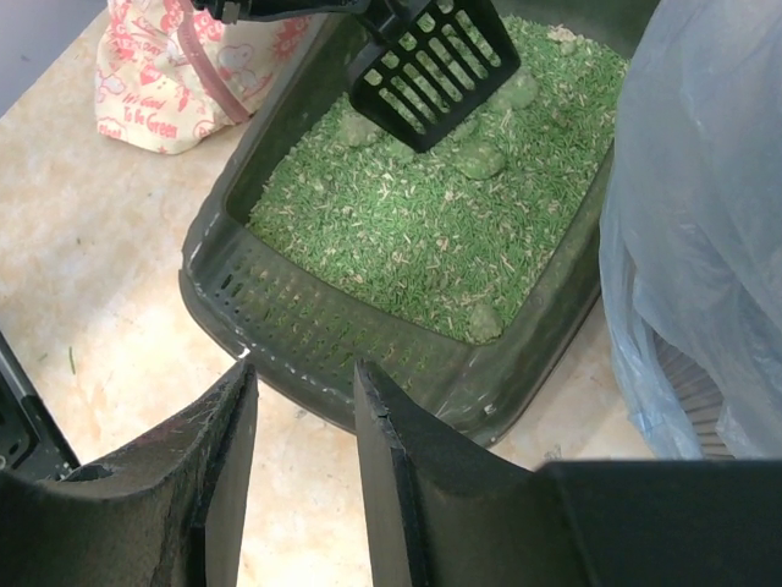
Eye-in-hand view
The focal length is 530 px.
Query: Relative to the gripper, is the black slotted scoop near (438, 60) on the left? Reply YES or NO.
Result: NO.
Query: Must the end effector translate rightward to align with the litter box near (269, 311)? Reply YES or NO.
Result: NO.
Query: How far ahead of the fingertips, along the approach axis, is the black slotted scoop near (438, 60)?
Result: 9.1 in.
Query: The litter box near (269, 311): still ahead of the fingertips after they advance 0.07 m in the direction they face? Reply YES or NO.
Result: YES.
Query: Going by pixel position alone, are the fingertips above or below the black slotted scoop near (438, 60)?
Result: Below.
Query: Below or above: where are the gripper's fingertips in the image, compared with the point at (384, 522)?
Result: Above.
